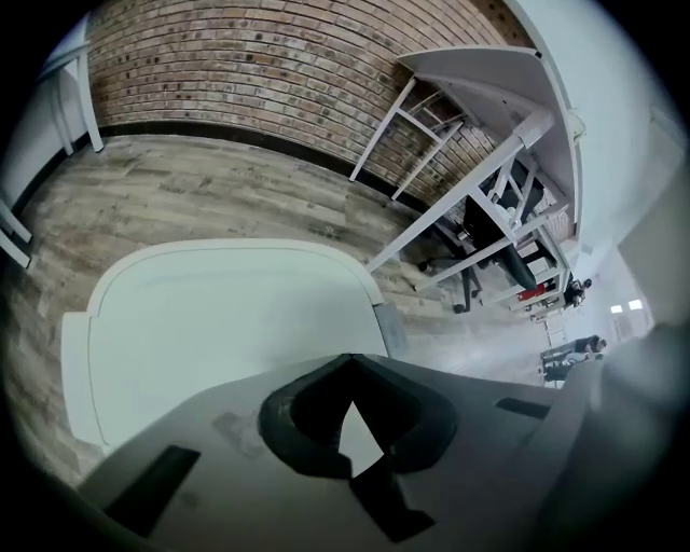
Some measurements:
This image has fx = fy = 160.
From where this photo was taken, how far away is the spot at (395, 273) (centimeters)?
about 78.5 cm
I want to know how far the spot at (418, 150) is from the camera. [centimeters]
about 82.1 cm
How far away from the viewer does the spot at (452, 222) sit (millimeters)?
about 1283 mm
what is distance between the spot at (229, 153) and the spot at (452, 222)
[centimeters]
about 171.3 cm
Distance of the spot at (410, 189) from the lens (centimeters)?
about 108.3 cm
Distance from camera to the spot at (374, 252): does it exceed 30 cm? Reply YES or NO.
YES
